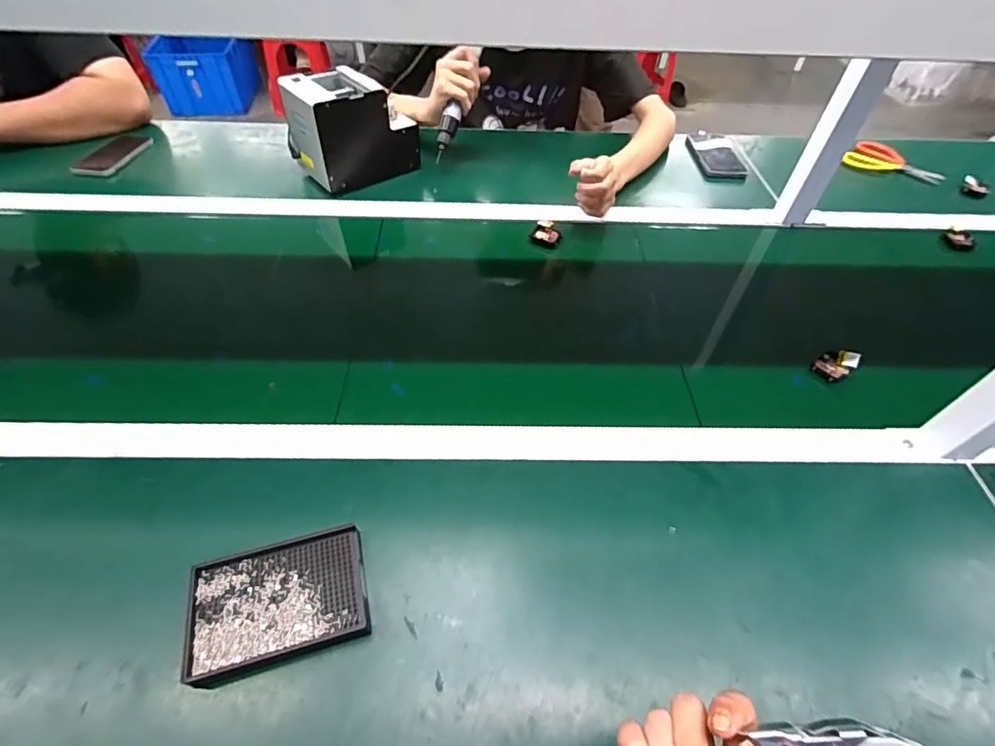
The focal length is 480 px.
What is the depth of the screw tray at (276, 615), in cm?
40.5
